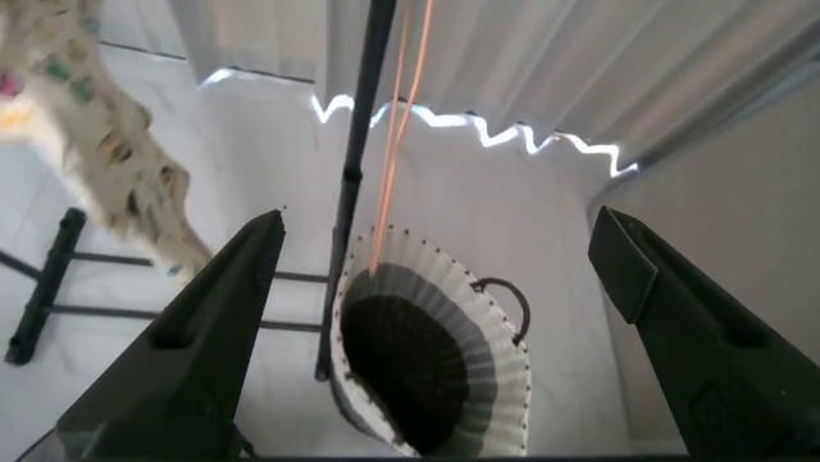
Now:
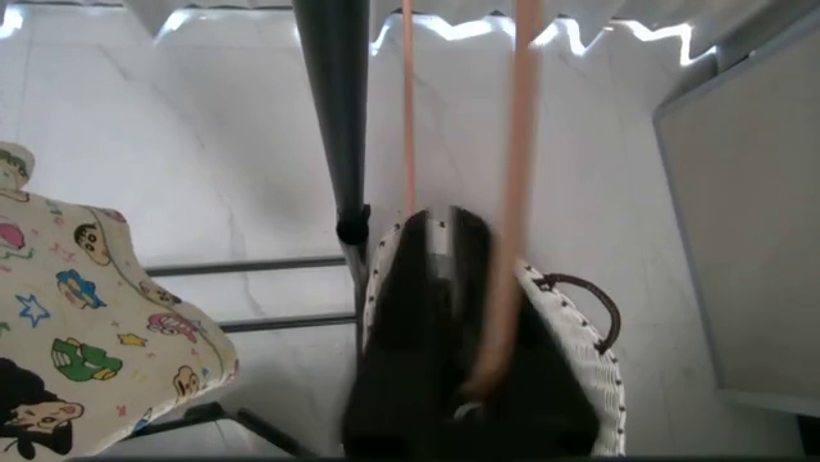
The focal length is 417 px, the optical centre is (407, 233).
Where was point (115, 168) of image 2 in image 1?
hidden
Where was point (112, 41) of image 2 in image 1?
[165, 82]
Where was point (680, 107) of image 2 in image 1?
[605, 201]
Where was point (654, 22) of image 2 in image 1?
[587, 137]
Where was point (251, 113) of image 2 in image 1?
[265, 153]
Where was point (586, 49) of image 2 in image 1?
[537, 150]
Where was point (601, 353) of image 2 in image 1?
[516, 345]
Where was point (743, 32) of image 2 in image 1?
[650, 154]
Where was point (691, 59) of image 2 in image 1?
[618, 171]
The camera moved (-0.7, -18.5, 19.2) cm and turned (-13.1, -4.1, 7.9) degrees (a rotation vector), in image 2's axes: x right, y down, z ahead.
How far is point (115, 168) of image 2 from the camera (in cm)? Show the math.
In image 1: hidden, so can't triangulate
Estimated depth: about 102.1 cm
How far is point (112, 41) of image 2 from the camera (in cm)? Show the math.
In image 1: (165, 82)
Lens distortion: small
Corrected for the turn = (165, 82) rotated by (13.1, 4.1, -7.9) degrees = (154, 9)
Disparity in x = 154 - 112 = 42 px
Pixels from centre = 154 - 407 = -253 px
Depth = (focal length * move right - pixels from centre * move ahead) / disparity = (417 * (-0.7) - (-253) * 19.2) / 42 = (-291.9 - (-4857.6)) / 42 = 4565.7 / 42 = 108.7 cm
